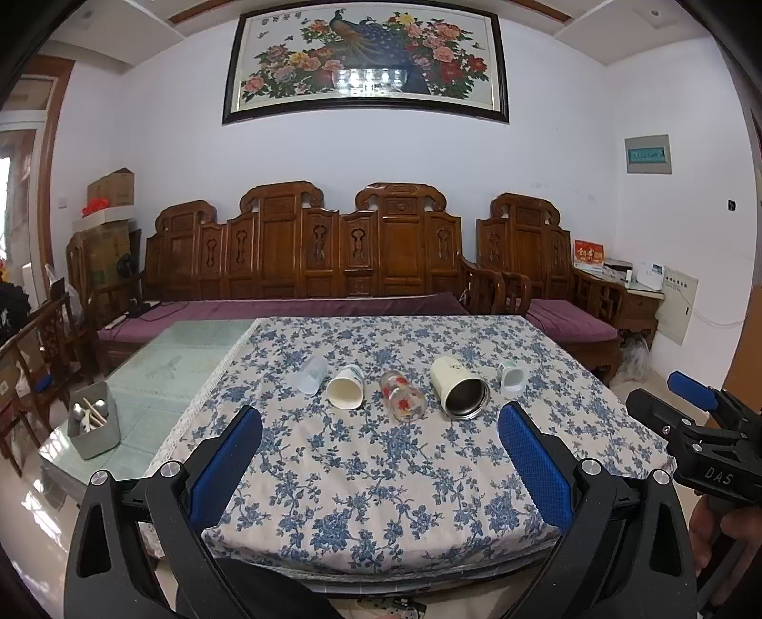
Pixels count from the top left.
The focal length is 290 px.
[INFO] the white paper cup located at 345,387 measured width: 7.4 cm
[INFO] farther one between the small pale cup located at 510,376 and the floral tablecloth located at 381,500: the small pale cup
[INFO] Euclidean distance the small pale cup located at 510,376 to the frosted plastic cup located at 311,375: 42.6 cm
